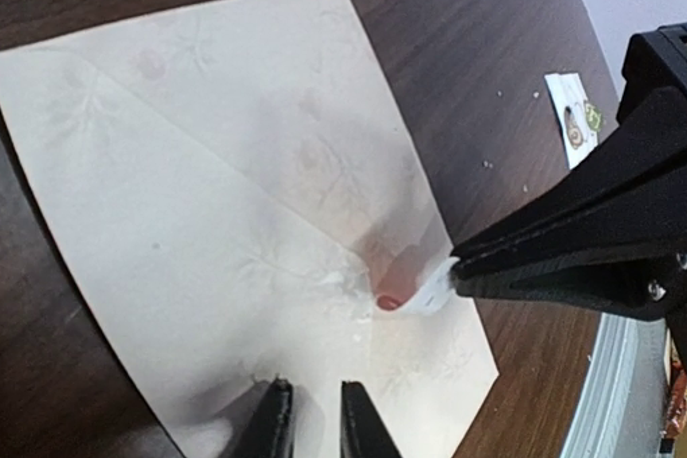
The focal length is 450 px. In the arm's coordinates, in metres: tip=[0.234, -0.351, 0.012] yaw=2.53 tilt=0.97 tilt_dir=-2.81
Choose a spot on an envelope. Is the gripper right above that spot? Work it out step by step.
Envelope: at (221, 165)
Going straight down, the gripper lands at: (296, 396)
Offset right in the picture: about -0.023 m
Offset up in the picture: about 0.052 m
Picture right, in the arm's axes = (cos(yaw), sin(yaw)) = (cos(2.53), sin(2.53)) = (-0.819, 0.574)
Picture up, in the arm's axes = (-sin(yaw), cos(yaw)) = (-0.574, -0.819)
Move = offset right * picture right + offset up * picture up = -0.023 * (-0.819, 0.574) + 0.052 * (-0.574, -0.819) = (-0.011, -0.056) m
Goal = tip + move = (0.234, -0.351) + (-0.011, -0.056) = (0.223, -0.407) m
Length of the move = sqrt((-0.011)^2 + (-0.056)^2) = 0.057 m
Lined up (within 0.02 m)? 0.057 >= 0.02, so no
